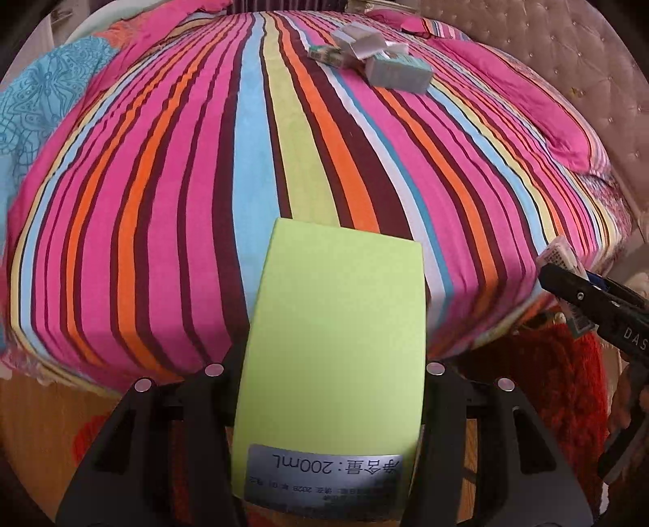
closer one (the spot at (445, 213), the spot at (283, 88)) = spot at (445, 213)
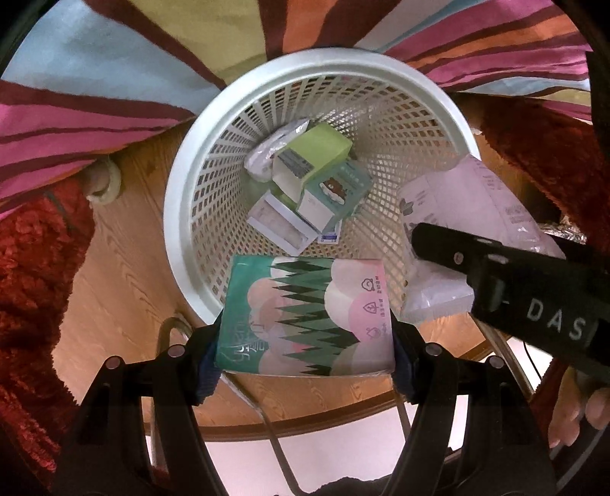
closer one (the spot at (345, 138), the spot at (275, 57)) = spot at (275, 57)
